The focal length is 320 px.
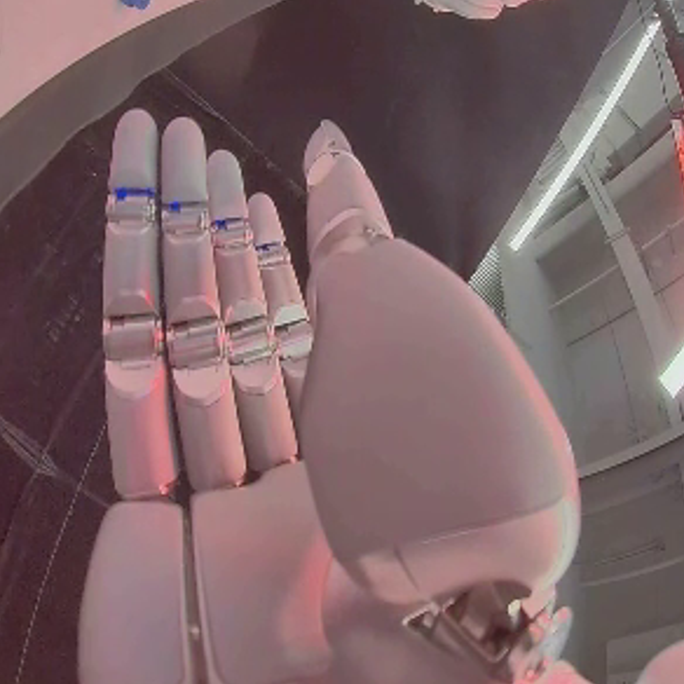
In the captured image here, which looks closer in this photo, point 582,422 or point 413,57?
point 413,57

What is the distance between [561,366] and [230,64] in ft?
8.95

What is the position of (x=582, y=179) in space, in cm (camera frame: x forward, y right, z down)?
(205.9, 206.0, -102.3)

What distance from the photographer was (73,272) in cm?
55.7

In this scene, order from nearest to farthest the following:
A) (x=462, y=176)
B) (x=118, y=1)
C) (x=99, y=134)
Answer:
1. (x=118, y=1)
2. (x=99, y=134)
3. (x=462, y=176)

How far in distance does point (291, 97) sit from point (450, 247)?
0.84 meters

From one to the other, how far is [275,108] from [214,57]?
24.7 centimetres

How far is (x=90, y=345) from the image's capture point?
584mm

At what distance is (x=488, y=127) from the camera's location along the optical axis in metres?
1.03

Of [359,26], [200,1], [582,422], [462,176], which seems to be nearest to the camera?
[200,1]

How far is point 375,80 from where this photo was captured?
0.90 m

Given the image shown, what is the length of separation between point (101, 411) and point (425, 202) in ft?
3.94

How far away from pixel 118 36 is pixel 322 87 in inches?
34.18

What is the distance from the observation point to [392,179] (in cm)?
111.5

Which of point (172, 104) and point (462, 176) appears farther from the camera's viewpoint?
point (462, 176)

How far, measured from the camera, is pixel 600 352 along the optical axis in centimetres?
208.0

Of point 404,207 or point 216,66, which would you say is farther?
point 404,207

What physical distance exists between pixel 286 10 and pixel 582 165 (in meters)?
2.67

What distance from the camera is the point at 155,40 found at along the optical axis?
0.777 ft

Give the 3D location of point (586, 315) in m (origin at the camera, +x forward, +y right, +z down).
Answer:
(2.227, 2.086, -0.096)

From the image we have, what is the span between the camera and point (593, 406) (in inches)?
77.25

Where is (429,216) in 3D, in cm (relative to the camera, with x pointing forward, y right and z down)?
(122.5, 36.4, -40.7)

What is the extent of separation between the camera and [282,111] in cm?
91.7
